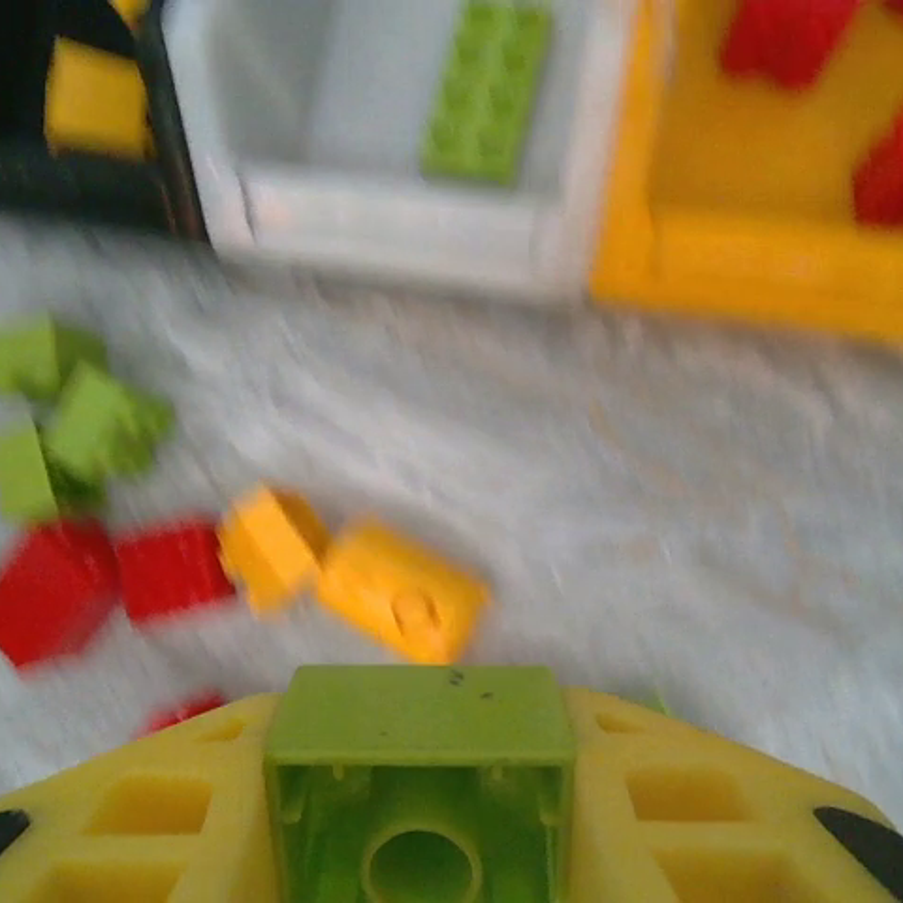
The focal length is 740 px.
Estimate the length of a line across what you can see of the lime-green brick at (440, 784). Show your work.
Real span ≈ 2.8 cm
Endpoints: (266, 784), (570, 784)
Span in pixels = 570 - 266 = 304 px
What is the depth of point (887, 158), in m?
0.209
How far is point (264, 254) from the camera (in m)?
0.238
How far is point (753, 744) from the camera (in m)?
0.223
